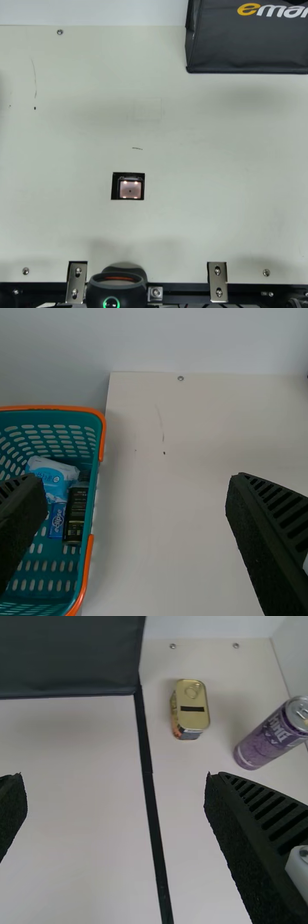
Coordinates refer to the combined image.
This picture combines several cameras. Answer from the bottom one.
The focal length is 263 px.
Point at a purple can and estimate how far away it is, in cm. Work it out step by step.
Position in the image: (280, 731)
Endpoints: (265, 719), (291, 749)
Apparent span = sqrt((291 - 265)^2 + (749 - 719)^2) = 40 px
Physical span: about 5.5 cm
Depth = focal length * physical span / apparent span = 263 * 5.5 / 40 = 36.2 cm
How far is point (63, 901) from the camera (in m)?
0.371
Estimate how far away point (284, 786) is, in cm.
46.3
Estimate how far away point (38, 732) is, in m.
0.457
